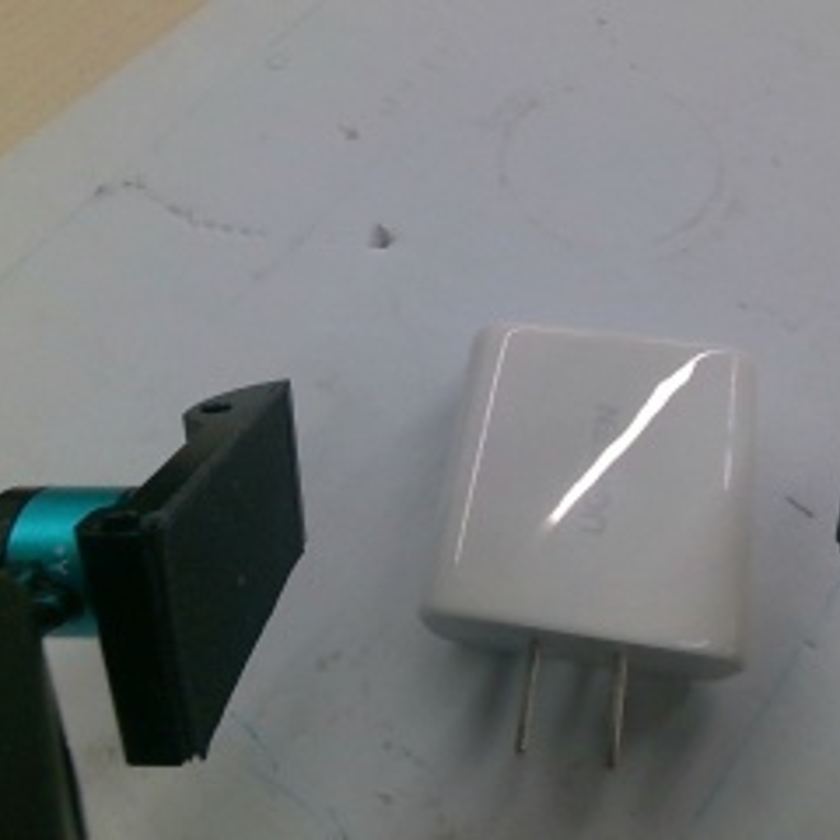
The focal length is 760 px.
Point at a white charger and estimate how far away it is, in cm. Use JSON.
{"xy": [596, 502], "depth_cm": 11.2}
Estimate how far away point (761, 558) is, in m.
0.13
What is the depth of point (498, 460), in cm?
11.5
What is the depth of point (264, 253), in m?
0.17
